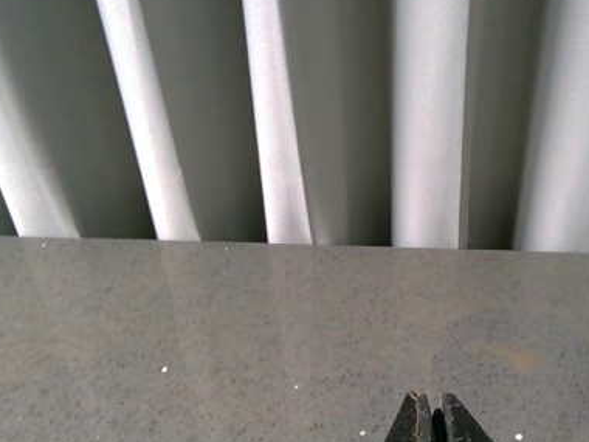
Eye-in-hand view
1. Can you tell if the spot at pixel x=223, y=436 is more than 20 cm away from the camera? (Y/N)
Y.
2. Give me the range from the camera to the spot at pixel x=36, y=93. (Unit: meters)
About 0.600 m.
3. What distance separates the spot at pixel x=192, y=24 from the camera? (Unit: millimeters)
About 553 mm.
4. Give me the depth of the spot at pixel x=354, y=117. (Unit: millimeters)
About 578 mm.
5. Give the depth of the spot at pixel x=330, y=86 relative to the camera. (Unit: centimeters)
About 55.2 cm.
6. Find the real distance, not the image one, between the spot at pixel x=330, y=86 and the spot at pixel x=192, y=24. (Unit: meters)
About 0.126 m.
